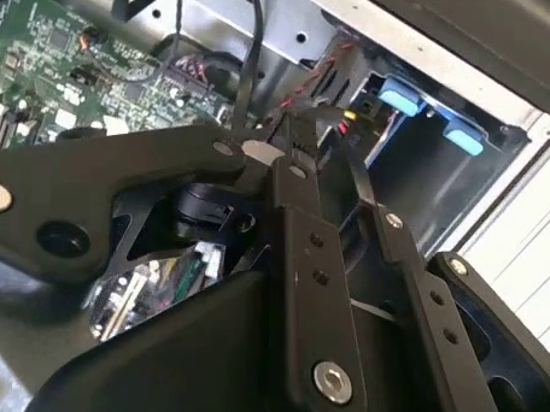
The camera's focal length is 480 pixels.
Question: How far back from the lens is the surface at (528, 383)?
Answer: The surface at (528, 383) sits about 9.1 cm away.

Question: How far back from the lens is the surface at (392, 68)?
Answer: The surface at (392, 68) sits about 19.1 cm away.

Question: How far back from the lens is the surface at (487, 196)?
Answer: The surface at (487, 196) sits about 19.5 cm away.

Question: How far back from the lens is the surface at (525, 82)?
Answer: The surface at (525, 82) sits about 16.6 cm away.

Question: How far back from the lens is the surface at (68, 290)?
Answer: The surface at (68, 290) sits about 6.7 cm away.

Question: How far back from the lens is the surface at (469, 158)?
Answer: The surface at (469, 158) sits about 22.6 cm away.

